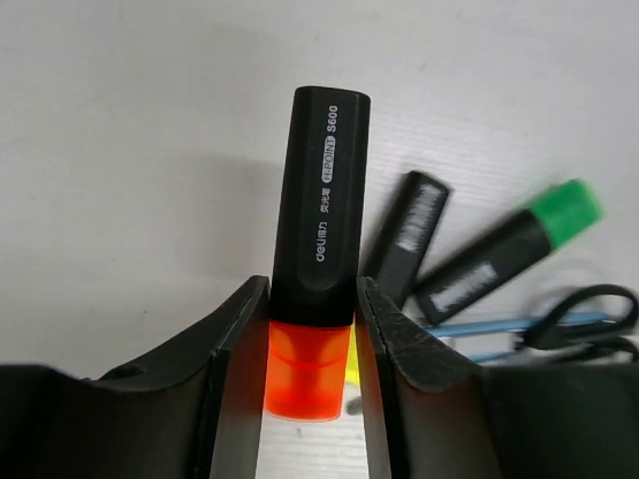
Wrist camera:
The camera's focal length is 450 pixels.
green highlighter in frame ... yes
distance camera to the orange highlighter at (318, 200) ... 5.2 inches
